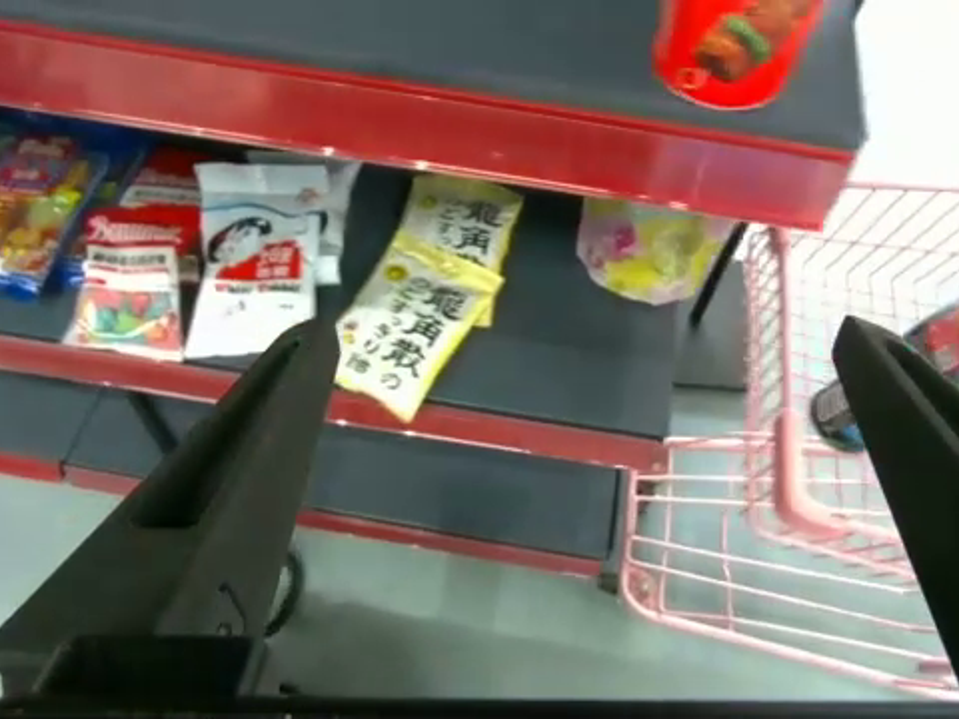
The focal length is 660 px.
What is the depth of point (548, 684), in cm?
104.3
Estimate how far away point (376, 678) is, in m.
1.037
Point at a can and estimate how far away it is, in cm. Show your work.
Pixel: (728, 46)
Endpoints: (654, 54), (800, 54)
Size in pixels = 800 - 654 = 146 px
Physical size: about 6.2 cm
Distance = focal length * physical size / size in pixels = 660 * 6.2 / 146 = 28.0 cm
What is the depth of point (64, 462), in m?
1.042
